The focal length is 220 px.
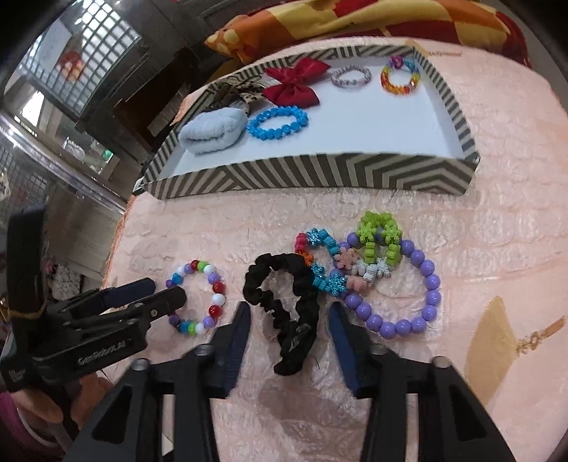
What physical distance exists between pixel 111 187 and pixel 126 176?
0.186m

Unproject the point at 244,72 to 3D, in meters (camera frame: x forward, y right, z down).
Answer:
(0.251, -0.065, -0.277)

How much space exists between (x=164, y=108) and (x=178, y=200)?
0.410 meters

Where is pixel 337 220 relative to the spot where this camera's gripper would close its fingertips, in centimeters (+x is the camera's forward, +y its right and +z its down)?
(1.4, 3.3, -5.7)

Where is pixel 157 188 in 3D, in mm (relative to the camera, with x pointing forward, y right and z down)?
(212, -148, -72)

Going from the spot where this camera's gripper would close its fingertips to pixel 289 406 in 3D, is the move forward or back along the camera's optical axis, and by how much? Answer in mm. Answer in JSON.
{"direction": "back", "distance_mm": 19}

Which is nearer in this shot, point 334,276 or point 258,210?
point 334,276

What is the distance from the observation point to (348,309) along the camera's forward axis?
120 millimetres

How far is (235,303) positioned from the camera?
0.492 feet

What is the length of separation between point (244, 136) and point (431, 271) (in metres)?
0.223

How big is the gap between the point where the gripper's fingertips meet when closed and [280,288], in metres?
0.018

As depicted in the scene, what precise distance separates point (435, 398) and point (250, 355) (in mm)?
113

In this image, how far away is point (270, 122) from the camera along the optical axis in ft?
0.695

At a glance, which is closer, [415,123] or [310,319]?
[310,319]

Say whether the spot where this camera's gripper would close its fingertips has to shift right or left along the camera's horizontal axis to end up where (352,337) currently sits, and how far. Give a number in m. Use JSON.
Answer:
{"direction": "right", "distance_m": 0.027}

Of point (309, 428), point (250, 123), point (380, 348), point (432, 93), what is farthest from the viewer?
point (250, 123)

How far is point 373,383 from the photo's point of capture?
0.061 m

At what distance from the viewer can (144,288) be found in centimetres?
18.4

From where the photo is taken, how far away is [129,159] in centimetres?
94.6

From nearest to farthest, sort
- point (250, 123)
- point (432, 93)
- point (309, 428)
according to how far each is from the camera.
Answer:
point (309, 428)
point (432, 93)
point (250, 123)

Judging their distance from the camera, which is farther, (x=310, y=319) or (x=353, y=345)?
(x=310, y=319)

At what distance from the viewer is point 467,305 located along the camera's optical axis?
9.3 cm

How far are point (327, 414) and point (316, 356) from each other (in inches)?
1.52

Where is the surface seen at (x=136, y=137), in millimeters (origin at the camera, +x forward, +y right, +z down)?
(368, -346, -266)

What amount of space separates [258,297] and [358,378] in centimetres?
7.5

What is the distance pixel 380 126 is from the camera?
156 mm

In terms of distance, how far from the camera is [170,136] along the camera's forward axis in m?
0.240
